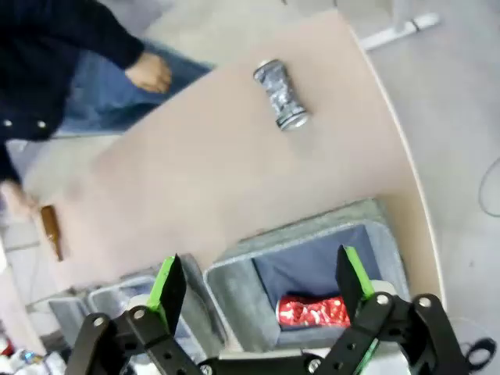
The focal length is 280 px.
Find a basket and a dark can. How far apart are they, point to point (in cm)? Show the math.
Basket: pixel (305, 238), depth ≈ 34.8 cm
Dark can: pixel (281, 95), depth ≈ 40.5 cm
Gap in the image plane ≈ 20.3 cm
Depth gap = 40.5 − 34.8 = 5.7 cm
Total distance = √(gap in the image plane² + depth gap²) = √(20.3² + 5.7²) = 21.1 cm
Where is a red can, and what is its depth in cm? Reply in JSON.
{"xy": [314, 310], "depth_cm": 41.4}
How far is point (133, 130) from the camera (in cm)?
59.7
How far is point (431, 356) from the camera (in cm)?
6.9
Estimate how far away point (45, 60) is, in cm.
41.0
